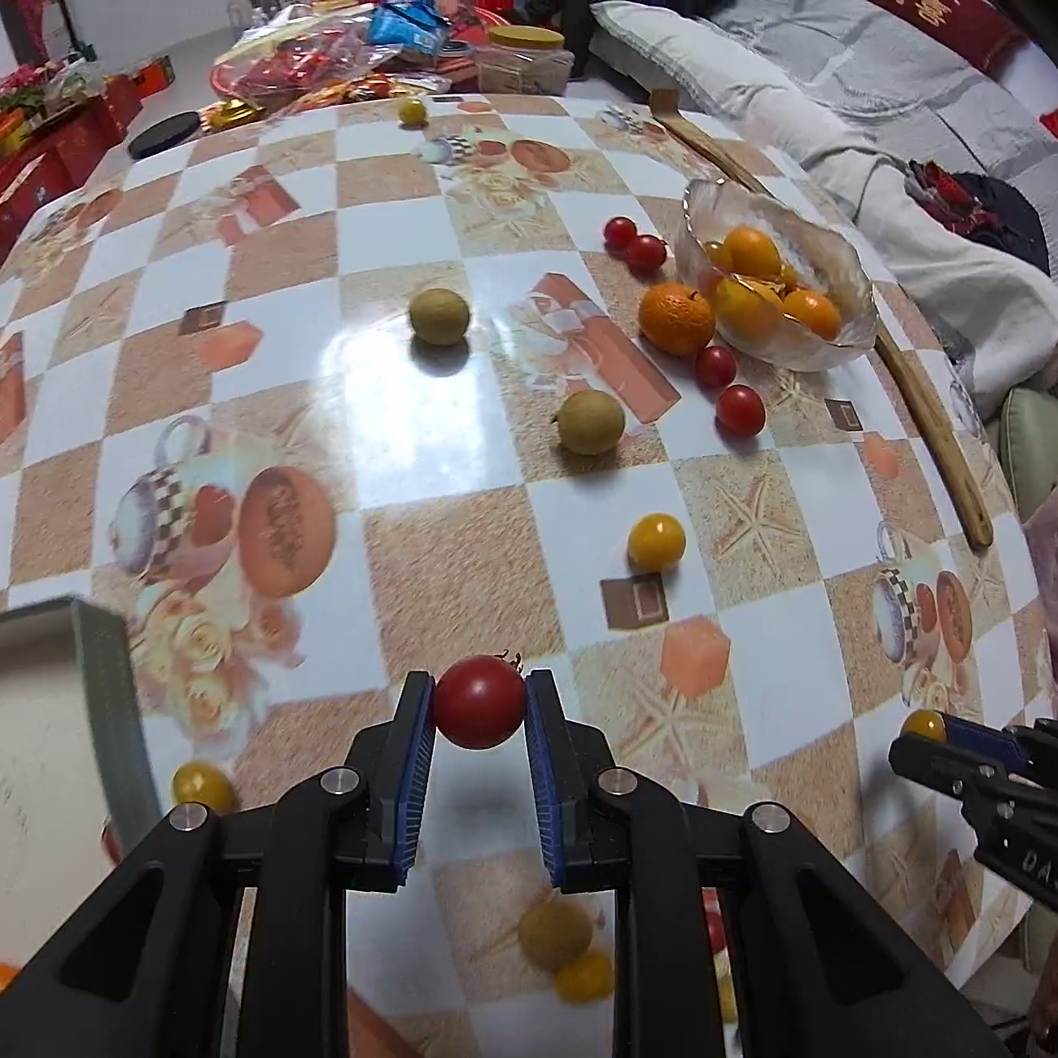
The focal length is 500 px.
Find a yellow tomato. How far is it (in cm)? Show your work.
Location: (658, 541)
Edges: (656, 513), (656, 570)
Size in the image = 570 − 513 = 57 px
True size ≈ 2.0 cm
Distance = focal length × true size / size in the image = 500 × 2.0 / 57 = 17.5 cm
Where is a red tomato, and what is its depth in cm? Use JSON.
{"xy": [482, 692], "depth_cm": 10.8}
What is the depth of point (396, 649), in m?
0.172
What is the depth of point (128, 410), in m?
0.194
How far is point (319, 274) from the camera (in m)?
0.221
